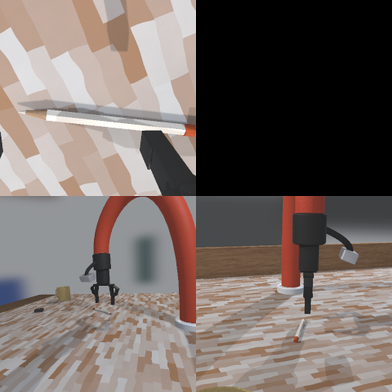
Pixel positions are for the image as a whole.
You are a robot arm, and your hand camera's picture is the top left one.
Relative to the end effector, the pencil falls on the right.
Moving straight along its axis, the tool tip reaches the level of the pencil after 1.5 inches.
